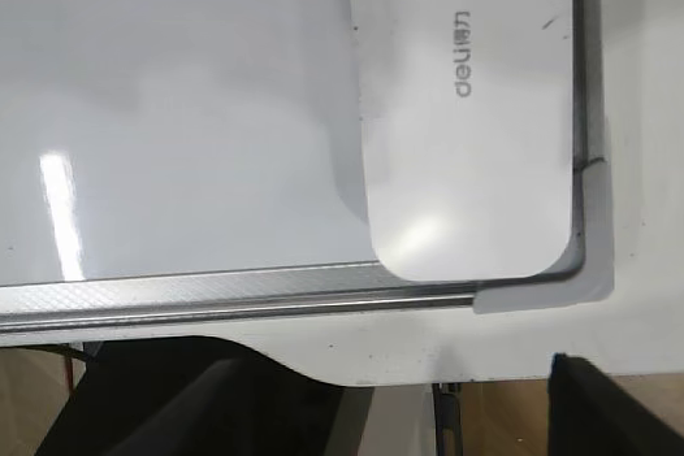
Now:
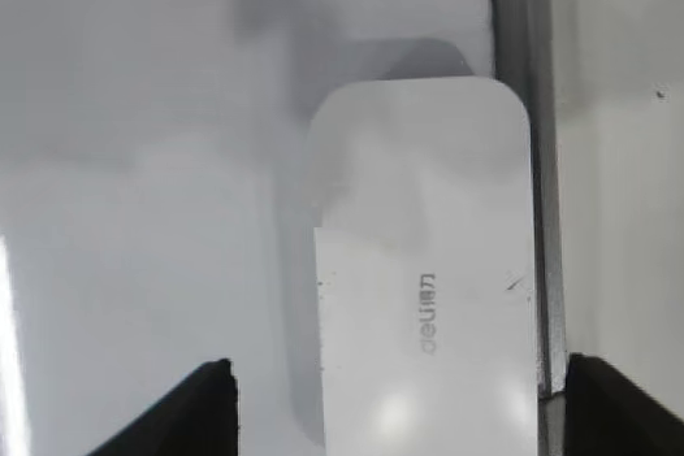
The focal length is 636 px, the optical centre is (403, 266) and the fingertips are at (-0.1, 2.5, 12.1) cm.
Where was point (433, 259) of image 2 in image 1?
out of view
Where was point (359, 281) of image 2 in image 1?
[394, 21]
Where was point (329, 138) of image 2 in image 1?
out of view
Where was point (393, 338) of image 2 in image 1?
[428, 81]
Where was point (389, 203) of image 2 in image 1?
out of view
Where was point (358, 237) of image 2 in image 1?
out of view
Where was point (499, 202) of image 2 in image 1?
out of view
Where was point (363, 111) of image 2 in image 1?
out of view
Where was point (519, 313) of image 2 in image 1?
[555, 52]
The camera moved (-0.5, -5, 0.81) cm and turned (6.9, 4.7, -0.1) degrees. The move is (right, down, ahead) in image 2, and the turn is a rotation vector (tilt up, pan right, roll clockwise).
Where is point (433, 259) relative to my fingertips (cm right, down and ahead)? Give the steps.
In image 1: out of view, so can't triangulate
Estimated depth ≈ 17.5 cm
Right of the camera = (x − centre x) × depth ÷ focal length = (433 − 403) × 17.5 ÷ 636 = 0.8 cm
Down from the camera = (y − centre y) × depth ÷ focal length = (259 − 266) × 17.5 ÷ 636 = -0.2 cm
Offset = (right, down, depth) − fingertips = (0.8, -0.2, 17.5) − (-0.1, 2.5, 12.1) = (0.9, -2.7, 5.4) cm
If I closed now, would that point be between the fingertips? no
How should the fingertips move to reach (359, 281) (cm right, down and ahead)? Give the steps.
In image 1: (394, 21)
Lens distortion: small
With the camera's turn undone = (394, 21) rotated by (-6.9, -4.7, 0.1) degrees = (343, 105)
Disparity in y = 105 − 281 = -176 px
Pixels from centre = 105 − 266 = -161 px
Depth = (focal length × move down − pixels from centre × move ahead) ÷ disparity = (636 × (-5) − (-161) × 0.81) ÷ (-176) = (-3180 − (-130.41)) ÷ (-176) = -3049.59 ÷ (-176) = 17.3 cm
Right of the camera = (x − centre x) × depth ÷ focal length = (359 − 403) × 17.3 ÷ 636 = -1.2 cm
Down from the camera = (y − centre y) × depth ÷ focal length = (281 − 266) × 17.3 ÷ 636 = 0.4 cm
Offset = (right, down, depth) − fingertips = (-1.2, 0.4, 17.3) − (-0.1, 2.5, 12.1) = (-1.1, -2.1, 5.2) cm
If I closed now, would that point be between the fingertips? no
